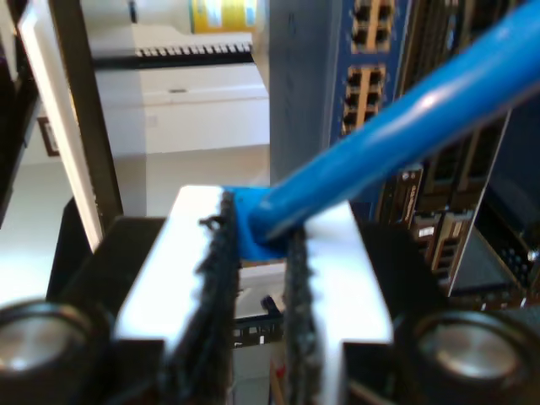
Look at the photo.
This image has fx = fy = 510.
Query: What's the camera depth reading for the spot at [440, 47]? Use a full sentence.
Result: The picture puts the spot at [440, 47] at a depth of 324 mm.
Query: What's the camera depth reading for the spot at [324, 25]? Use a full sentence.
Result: The picture puts the spot at [324, 25] at a depth of 339 mm.
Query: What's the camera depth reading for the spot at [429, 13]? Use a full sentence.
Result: The picture puts the spot at [429, 13] at a depth of 311 mm.
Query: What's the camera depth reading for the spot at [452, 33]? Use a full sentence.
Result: The picture puts the spot at [452, 33] at a depth of 319 mm.
